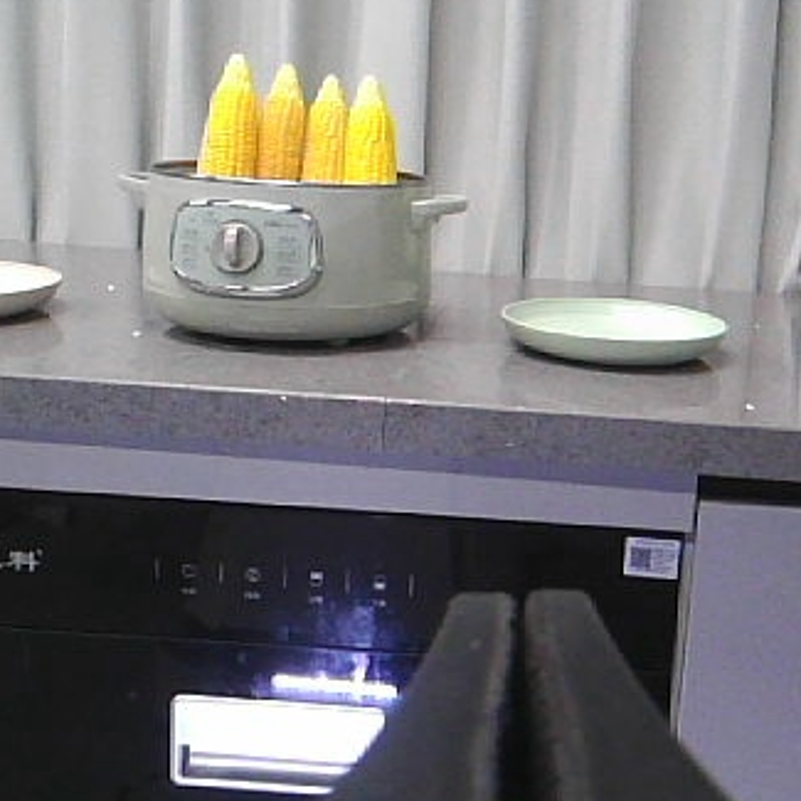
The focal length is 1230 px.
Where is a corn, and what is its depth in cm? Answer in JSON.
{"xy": [225, 156], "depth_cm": 107.7}
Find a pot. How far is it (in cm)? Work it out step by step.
Pixel: (247, 257)
Edge pixels: (144, 245), (430, 263)
Apparent span = sqrt((430 - 144)**2 + (263 - 245)**2) = 287 px
Physical span ~ 23.1 cm
Depth = focal length * physical span / apparent span = 1230 * 23.1 / 287 = 99.0 cm
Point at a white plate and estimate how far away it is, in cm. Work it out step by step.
Pixel: (669, 341)
Edge pixels: (511, 331), (725, 331)
Apparent span = 725 - 511 = 214 px
Physical span ~ 17.9 cm
Depth = focal length * physical span / apparent span = 1230 * 17.9 / 214 = 102.9 cm
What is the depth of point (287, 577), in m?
0.916
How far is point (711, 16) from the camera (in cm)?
142.3
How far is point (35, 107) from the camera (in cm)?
149.7
